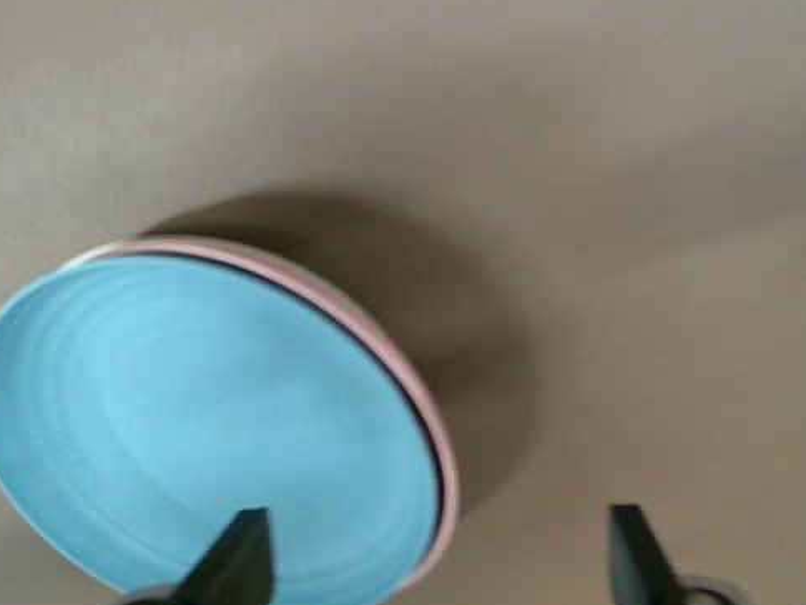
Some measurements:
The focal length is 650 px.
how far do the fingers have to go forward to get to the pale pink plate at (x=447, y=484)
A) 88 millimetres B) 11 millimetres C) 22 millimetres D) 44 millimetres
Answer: A
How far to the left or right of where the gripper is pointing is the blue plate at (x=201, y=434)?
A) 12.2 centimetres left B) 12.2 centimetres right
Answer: A
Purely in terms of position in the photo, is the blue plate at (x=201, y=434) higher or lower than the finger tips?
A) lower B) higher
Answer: B
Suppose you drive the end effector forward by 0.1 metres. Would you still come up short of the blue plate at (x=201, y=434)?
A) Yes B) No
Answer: A
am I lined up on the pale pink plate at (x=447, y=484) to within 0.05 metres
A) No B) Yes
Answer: B
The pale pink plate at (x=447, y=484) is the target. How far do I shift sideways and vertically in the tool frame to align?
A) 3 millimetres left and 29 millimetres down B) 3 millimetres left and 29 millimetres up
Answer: A
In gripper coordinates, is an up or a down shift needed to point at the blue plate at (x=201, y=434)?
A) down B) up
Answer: A
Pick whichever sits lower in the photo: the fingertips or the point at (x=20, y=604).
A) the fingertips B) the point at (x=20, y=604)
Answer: B
